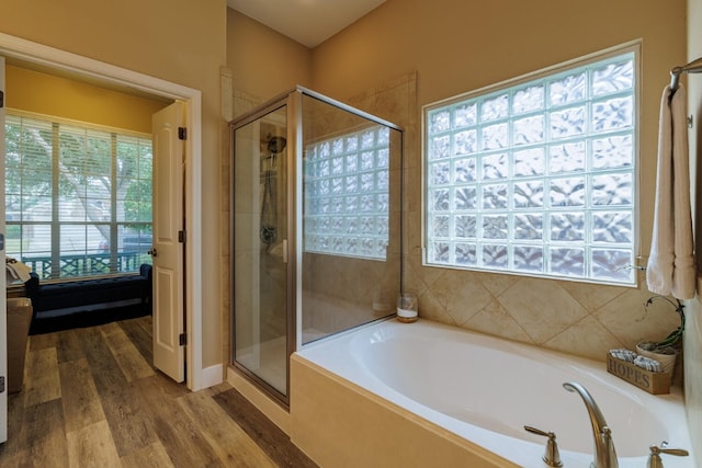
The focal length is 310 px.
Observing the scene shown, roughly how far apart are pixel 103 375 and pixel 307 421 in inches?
73.5

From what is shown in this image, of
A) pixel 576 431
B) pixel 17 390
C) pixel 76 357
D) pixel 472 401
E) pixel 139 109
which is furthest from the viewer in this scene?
pixel 139 109

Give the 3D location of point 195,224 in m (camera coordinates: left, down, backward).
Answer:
(1.08, -0.07, -2.15)

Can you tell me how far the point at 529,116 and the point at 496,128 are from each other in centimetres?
19

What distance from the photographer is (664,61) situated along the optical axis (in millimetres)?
1387

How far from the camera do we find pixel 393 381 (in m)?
1.83

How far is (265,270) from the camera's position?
2096 mm

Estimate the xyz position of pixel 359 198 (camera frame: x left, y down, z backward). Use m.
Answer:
(-0.06, -0.27, -2.33)

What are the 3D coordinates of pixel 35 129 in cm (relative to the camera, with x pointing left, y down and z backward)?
(366, -121, -358)

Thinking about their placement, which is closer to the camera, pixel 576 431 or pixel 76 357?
pixel 576 431

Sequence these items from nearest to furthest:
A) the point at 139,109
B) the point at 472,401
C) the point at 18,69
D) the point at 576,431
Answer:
the point at 576,431 → the point at 472,401 → the point at 18,69 → the point at 139,109

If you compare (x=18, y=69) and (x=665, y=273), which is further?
(x=18, y=69)

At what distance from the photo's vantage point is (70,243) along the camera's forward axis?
388 centimetres

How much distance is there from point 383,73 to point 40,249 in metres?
4.40

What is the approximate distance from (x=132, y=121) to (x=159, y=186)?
105 inches

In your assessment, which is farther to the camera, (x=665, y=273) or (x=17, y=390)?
(x=17, y=390)

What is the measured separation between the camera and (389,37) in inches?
96.6

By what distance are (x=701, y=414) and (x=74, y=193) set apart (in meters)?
5.43

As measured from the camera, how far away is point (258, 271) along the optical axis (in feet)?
7.14

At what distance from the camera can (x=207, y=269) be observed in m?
2.25

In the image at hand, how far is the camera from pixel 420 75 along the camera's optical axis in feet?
7.39

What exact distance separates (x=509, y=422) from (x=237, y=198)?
221 centimetres

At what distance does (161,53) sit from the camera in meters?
2.00
